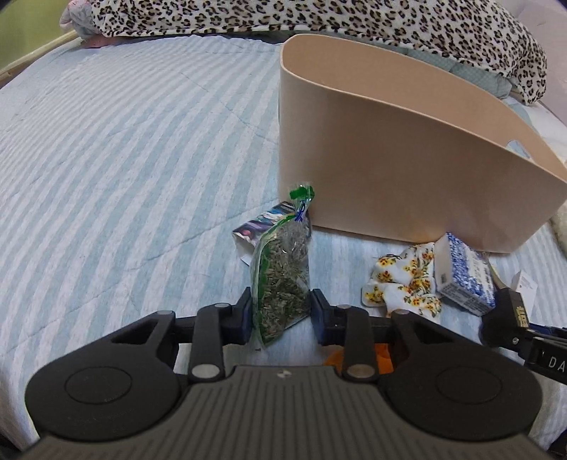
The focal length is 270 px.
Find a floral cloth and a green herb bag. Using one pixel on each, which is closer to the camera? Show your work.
Floral cloth: at (402, 281), depth ~ 15.9 cm
Green herb bag: at (280, 265), depth ~ 13.3 cm
Compare the depths: 13.3 < 15.9
Closer: green herb bag
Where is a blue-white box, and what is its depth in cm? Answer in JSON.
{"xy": [463, 278], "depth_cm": 15.8}
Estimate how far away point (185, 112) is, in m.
0.281
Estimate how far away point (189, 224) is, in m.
0.190
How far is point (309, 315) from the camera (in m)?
0.158
